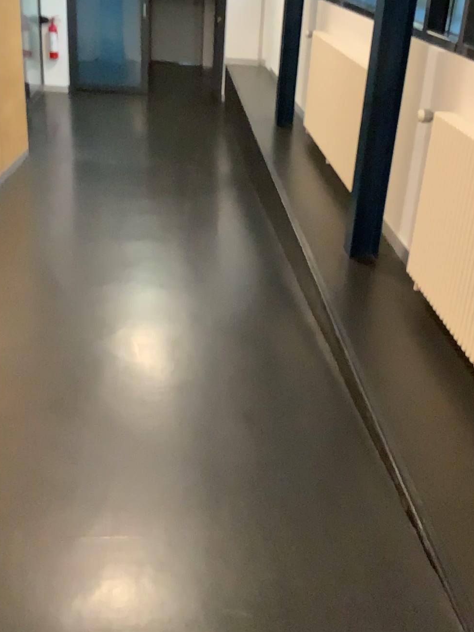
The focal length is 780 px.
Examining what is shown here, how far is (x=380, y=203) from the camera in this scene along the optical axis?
3959mm

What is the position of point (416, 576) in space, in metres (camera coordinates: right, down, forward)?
(0.47, 0.68, 2.01)

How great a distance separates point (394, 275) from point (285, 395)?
1.19m

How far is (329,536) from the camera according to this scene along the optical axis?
2.18 meters

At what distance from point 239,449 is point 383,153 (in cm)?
195

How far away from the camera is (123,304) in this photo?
12.5ft

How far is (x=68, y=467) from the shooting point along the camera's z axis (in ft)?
8.03

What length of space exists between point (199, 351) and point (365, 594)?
1.55 m

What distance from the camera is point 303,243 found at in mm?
4316

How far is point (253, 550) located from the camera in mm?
2102

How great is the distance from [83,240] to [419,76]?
220cm

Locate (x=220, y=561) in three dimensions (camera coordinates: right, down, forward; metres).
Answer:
(-0.04, 0.65, 2.05)

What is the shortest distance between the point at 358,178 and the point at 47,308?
168cm

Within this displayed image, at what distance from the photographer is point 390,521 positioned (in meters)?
2.24

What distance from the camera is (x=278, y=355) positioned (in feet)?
10.9

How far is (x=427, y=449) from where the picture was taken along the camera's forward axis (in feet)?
8.23

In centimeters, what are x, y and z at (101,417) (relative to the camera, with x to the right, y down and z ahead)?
(-48, 36, 276)
